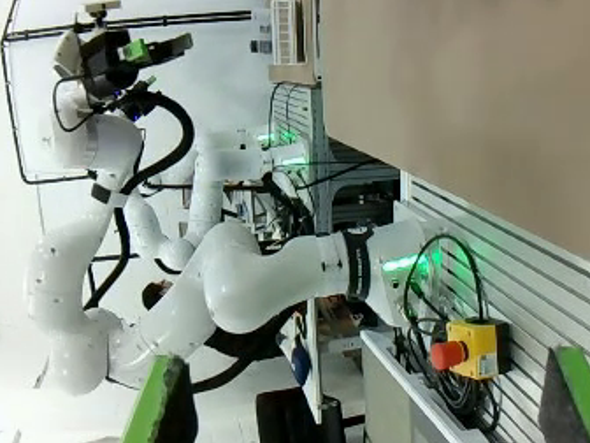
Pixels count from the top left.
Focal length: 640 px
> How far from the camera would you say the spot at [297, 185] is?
2326 millimeters.
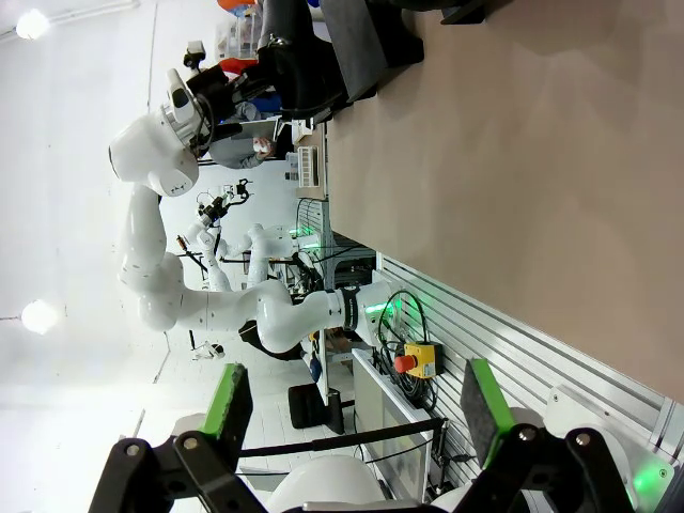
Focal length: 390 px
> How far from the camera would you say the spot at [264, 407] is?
3554 millimeters.
